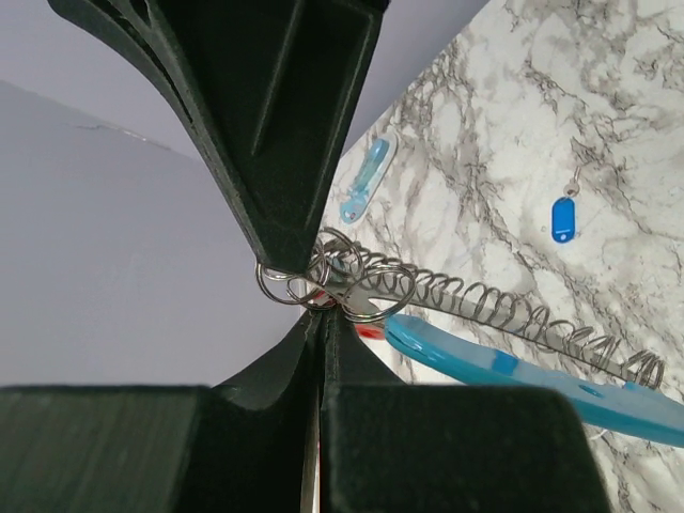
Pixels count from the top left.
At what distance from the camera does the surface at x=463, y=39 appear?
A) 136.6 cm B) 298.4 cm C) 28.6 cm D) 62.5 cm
D) 62.5 cm
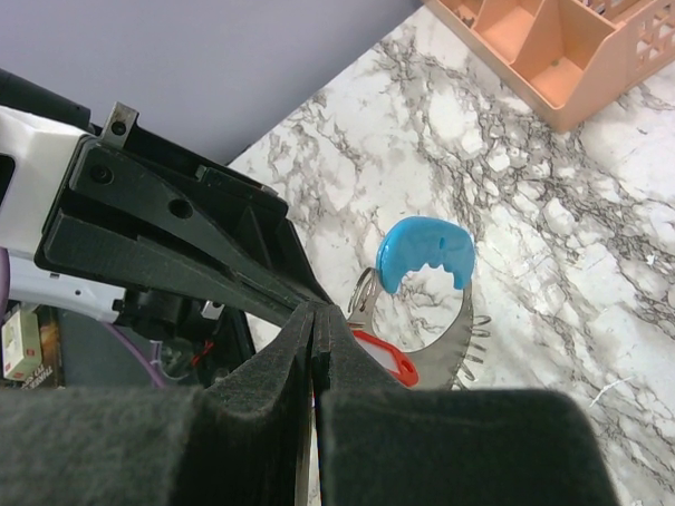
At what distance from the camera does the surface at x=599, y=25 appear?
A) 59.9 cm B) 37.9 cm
B) 37.9 cm
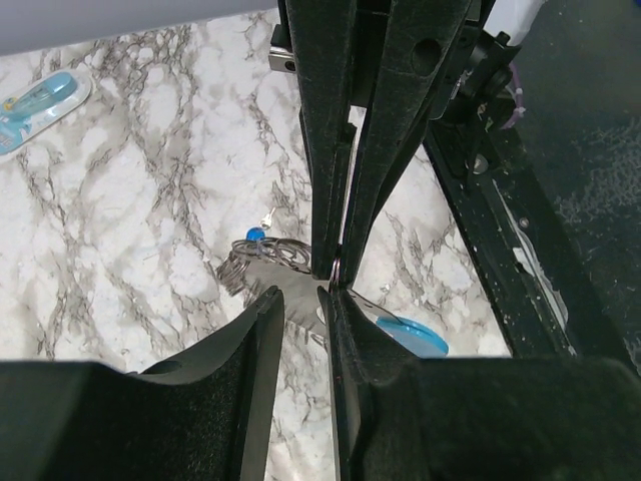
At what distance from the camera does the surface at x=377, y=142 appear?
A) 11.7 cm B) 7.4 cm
A) 11.7 cm
